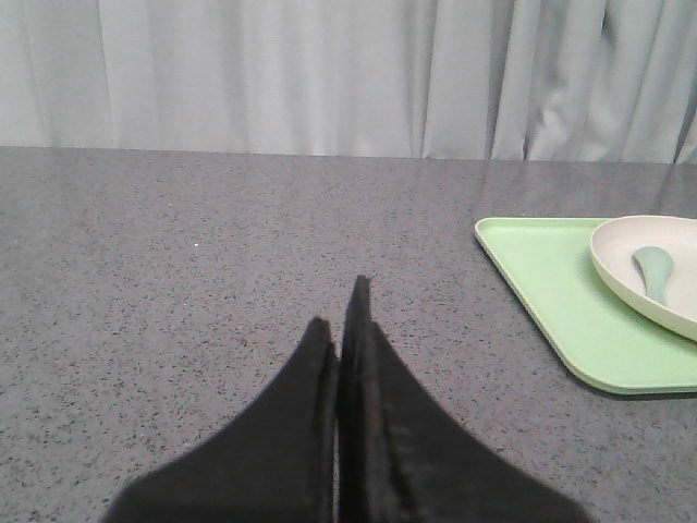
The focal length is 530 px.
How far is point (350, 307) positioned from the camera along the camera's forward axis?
0.130m

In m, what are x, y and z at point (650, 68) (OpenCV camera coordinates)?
(0.441, -0.247, 0.788)

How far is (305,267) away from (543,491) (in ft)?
1.468

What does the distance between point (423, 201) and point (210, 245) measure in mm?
274

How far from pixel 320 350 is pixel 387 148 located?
0.715m

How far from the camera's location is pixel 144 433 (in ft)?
1.057

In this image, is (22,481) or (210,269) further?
(210,269)

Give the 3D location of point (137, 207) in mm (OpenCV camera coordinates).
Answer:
(-234, -33, 593)

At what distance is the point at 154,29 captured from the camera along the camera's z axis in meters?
0.687

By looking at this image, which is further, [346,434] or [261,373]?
[261,373]

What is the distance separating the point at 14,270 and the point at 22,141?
13.69 inches

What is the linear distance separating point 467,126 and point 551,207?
0.190m

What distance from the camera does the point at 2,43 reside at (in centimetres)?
67.4

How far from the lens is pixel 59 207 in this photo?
580mm

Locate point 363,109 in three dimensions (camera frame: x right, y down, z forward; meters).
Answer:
(0.020, -0.184, 0.768)

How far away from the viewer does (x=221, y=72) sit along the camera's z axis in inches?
28.46

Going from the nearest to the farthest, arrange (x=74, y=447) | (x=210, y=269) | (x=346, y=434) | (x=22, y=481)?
(x=346, y=434), (x=22, y=481), (x=74, y=447), (x=210, y=269)

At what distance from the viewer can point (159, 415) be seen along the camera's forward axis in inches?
13.18

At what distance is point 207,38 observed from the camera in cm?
70.0

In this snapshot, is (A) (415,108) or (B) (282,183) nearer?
(B) (282,183)

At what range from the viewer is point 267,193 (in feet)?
2.150

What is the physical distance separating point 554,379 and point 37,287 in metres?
0.417

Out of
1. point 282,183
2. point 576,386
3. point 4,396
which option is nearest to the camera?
point 4,396
